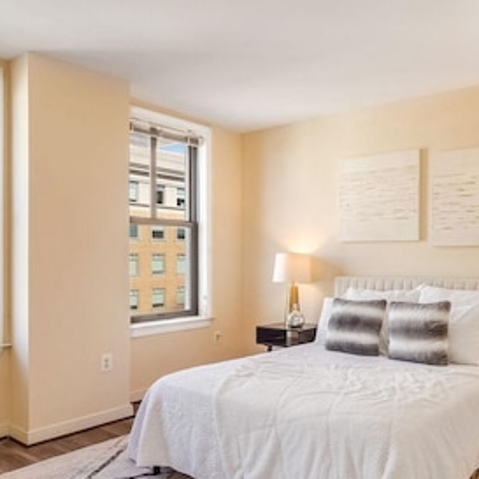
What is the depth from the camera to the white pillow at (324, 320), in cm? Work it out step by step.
Edge pixels: (329, 296), (318, 343)
Physical size parallel to the image plane: about 36.3 cm
Size in the image = sqrt((329 - 318)^2 + (343 - 296)^2) = 48 px
Focal length: about 520 px
Depth = focal length * physical size / size in the image = 520 * 36.3 / 48 = 393.2 cm
